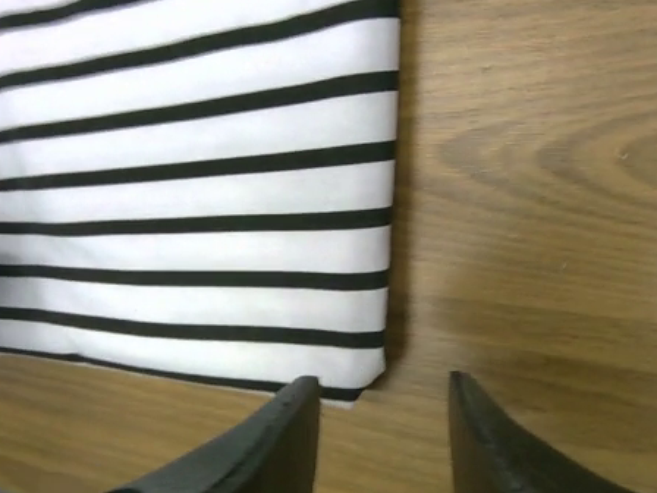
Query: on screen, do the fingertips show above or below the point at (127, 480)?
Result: above
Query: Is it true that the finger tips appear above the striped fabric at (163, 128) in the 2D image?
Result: no
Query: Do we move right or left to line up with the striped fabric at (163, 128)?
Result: left
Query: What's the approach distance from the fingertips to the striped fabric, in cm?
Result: 9.4
